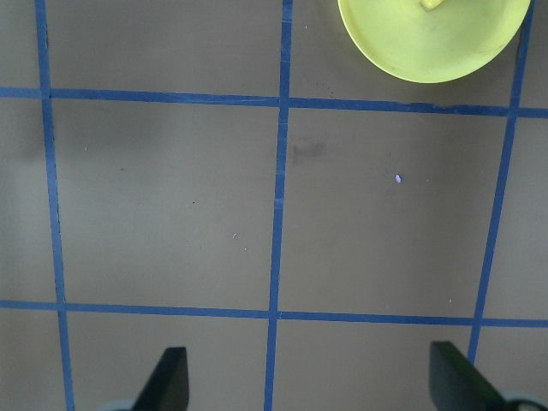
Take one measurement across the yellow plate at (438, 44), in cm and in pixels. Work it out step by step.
True size ≈ 14.8 cm
Opposite edges: (354, 41), (509, 41)
Apparent size = 509 − 354 = 155 px
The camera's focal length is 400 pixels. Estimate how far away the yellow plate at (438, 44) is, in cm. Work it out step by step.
Depth = focal length × true size / apparent size = 400 × 14.8 / 155 = 38.2 cm
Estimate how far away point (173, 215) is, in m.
0.433
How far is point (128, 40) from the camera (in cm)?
39.3
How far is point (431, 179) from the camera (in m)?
0.424
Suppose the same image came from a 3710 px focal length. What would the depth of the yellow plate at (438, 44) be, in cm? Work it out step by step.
Depth = focal length × true size / apparent size = 3710 × 14.8 / 155 = 354.2 cm
